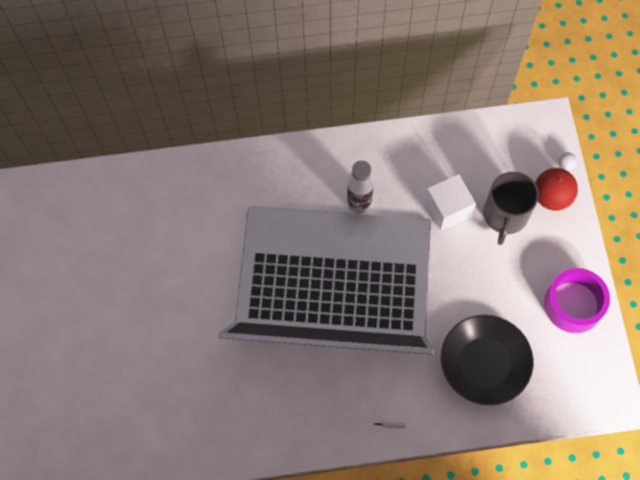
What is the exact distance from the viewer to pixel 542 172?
1.71 metres

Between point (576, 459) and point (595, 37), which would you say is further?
point (595, 37)

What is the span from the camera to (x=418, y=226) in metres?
1.71

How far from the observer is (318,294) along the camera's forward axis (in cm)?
167.3

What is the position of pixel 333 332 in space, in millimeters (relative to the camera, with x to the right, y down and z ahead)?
(21, 142, 1594)

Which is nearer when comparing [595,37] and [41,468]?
[41,468]

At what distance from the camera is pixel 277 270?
5.538ft

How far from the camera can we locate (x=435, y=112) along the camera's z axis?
2.30m

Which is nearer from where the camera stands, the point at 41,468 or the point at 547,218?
the point at 41,468

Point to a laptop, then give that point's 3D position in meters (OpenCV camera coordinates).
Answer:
[334, 280], at (0.023, 0.066, 1.682)

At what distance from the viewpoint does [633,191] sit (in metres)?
2.53

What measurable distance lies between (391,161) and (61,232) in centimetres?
56.6

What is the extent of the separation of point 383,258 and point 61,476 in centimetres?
60.8

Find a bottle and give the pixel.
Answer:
(360, 187)

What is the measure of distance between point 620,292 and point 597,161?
1.109 feet

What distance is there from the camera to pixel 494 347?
164.9cm

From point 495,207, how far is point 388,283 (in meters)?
0.21

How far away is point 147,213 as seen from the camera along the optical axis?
173.9 centimetres

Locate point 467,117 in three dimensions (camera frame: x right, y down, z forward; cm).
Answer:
(25.5, -21.1, 179.5)
